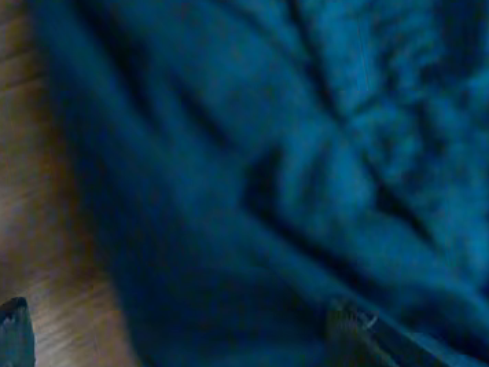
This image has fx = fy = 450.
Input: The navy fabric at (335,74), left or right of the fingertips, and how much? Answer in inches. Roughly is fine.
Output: 2 inches to the right.
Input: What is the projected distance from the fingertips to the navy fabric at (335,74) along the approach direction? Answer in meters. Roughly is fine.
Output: ~0.07 meters.
